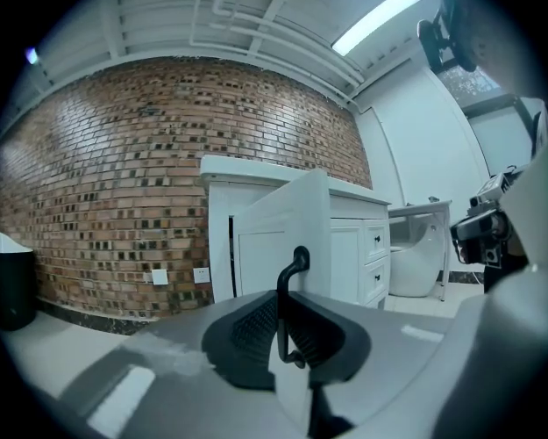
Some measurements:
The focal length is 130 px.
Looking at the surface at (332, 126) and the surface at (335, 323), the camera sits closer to the surface at (335, 323).
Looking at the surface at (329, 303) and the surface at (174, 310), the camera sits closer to the surface at (329, 303).
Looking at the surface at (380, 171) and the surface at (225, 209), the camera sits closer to the surface at (225, 209).
